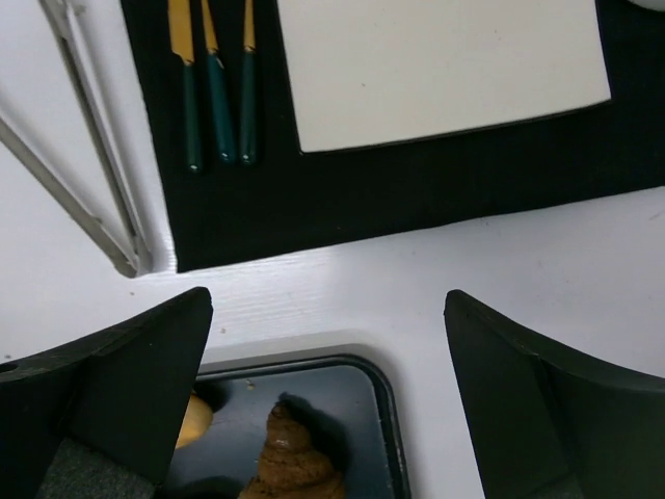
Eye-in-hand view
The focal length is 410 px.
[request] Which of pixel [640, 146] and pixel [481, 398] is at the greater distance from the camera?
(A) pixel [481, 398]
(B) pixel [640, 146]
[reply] B
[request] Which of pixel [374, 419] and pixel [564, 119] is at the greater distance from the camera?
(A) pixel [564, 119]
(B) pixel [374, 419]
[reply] B
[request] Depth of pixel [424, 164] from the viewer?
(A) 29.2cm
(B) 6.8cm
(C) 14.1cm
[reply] A
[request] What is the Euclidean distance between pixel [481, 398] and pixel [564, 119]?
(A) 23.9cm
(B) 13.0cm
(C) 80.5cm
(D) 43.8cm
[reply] A
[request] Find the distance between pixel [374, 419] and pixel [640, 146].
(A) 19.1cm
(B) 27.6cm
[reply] B
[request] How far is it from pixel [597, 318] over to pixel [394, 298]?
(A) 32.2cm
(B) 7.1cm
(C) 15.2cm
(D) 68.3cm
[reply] C
